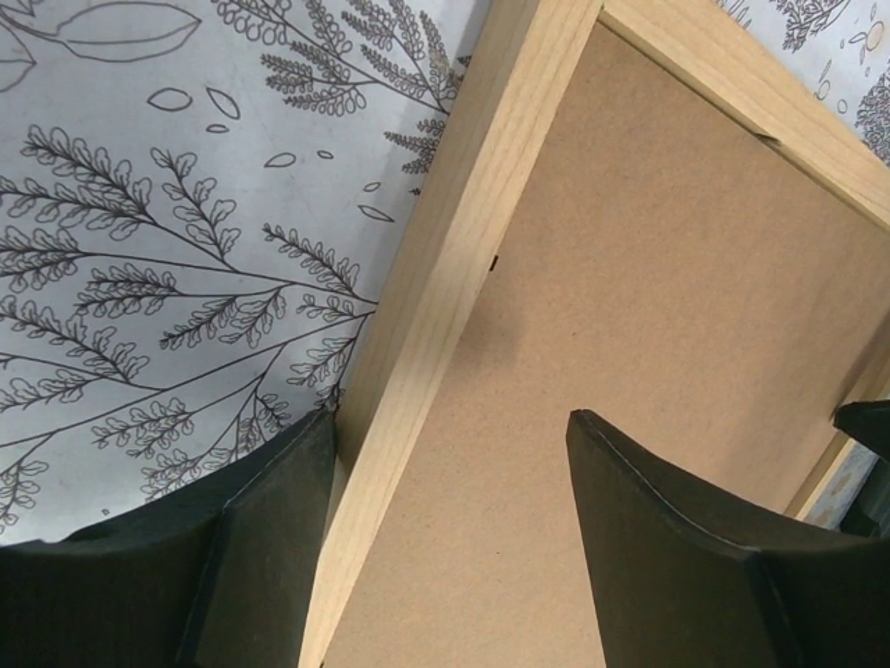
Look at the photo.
The forward offset of the leaf-print cloth at column 150, row 159 from the gripper's fingertips along the gripper's pointing direction is 0.9cm.
Centering the tool tip on the leaf-print cloth at column 150, row 159 calls for a sideways translation of 5.2cm left.
